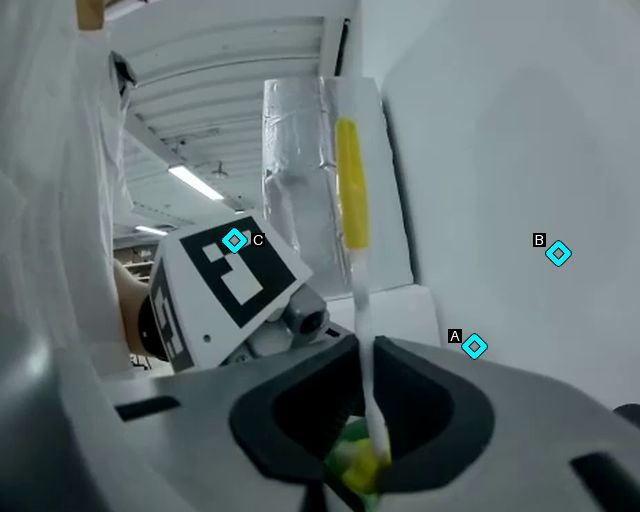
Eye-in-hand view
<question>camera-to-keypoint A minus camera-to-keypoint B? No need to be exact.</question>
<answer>Keypoint A is farther by 7 inches.</answer>
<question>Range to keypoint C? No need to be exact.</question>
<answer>Keypoint C sits about 5 inches away.</answer>
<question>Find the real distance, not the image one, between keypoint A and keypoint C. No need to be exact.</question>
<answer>About 17 inches, straight-line.</answer>
